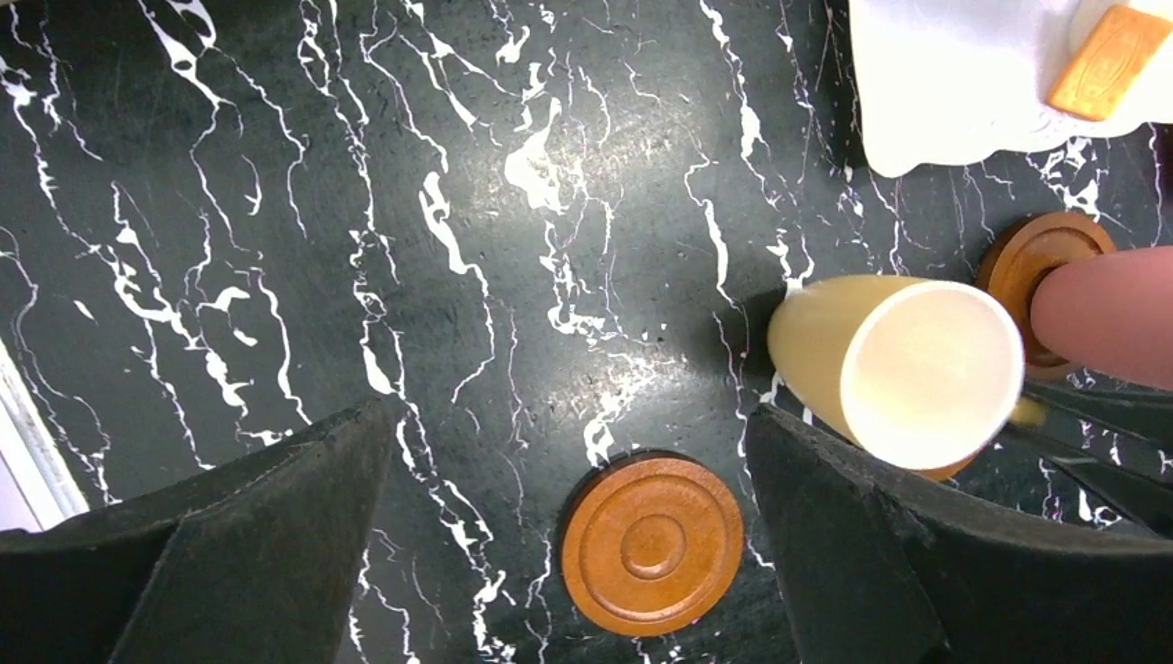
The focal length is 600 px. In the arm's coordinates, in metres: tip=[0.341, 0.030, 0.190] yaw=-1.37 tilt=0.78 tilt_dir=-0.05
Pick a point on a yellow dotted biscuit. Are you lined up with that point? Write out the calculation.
Yellow dotted biscuit: pixel (1130, 33)
Where the gripper would land if it went straight down: (492, 330)
Offset right in the picture ≈ 0.358 m
Offset up in the picture ≈ 0.166 m
Picture right, in the arm's axes = (cos(yaw), sin(yaw)) = (cos(-1.37), sin(-1.37)) = (0.199, -0.980)
Picture up, in the arm's axes = (-sin(yaw), cos(yaw)) = (0.980, 0.199)
Move = offset right × picture right + offset up × picture up = 0.358 × (0.199, -0.980) + 0.166 × (0.980, 0.199) = (0.234, -0.318) m
Goal = tip + move = (0.341, 0.030) + (0.234, -0.318) = (0.575, -0.288) m
Length of the move = √(0.234² + (-0.318)²) = 0.395 m
Lined up (within 0.02 m)? 0.395 ≥ 0.02, so no
